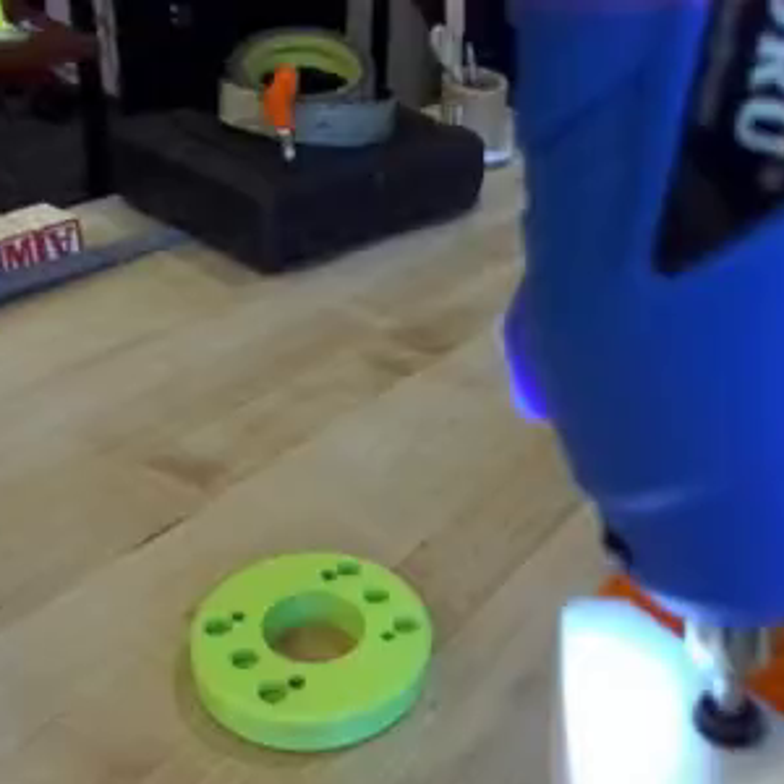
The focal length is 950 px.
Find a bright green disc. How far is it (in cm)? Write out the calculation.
Pixel: (296, 704)
Opposite edges: (192, 652), (429, 652)
Apparent span = 429 - 192 = 237 px
Actual span ~ 8.5 cm
Distance from the camera = focal length * actual span / apparent span = 950 * 8.5 / 237 = 34.1 cm
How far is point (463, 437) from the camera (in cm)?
51.0
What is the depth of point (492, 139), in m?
0.86
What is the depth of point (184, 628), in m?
0.37
